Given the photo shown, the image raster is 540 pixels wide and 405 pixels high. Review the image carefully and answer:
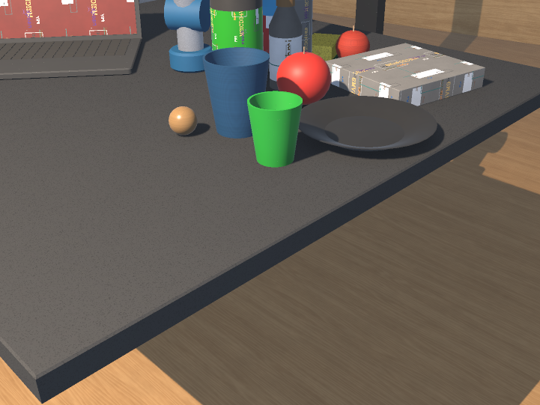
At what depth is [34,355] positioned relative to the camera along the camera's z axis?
0.498 m

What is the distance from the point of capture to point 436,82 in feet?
3.150

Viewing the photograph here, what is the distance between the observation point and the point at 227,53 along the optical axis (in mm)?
874

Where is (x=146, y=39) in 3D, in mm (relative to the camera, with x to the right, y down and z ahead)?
(-260, -343, 1314)

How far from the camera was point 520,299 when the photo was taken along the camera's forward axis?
176.3cm

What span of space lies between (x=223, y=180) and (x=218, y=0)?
0.282m

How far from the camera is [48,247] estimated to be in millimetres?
632

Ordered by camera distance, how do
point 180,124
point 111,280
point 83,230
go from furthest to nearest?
1. point 180,124
2. point 83,230
3. point 111,280

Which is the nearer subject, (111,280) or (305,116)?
(111,280)

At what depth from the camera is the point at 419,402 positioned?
4.739 ft

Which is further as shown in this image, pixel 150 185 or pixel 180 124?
pixel 180 124

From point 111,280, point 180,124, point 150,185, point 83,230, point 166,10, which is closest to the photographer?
point 111,280

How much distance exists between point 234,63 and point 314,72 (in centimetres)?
12.3

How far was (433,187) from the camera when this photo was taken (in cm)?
234.1

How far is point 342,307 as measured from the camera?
1742mm

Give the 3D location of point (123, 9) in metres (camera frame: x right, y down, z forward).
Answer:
(-0.295, -0.390, 1.260)

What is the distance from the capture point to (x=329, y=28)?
1375 mm

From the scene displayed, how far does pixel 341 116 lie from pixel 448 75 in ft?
0.651

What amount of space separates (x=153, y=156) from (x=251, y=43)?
226mm

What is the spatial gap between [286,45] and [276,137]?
28.8 centimetres

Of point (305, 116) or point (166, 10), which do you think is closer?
point (305, 116)

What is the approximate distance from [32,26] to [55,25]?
4.6 cm

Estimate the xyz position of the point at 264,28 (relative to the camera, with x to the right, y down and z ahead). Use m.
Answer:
(-0.009, -0.313, 1.124)
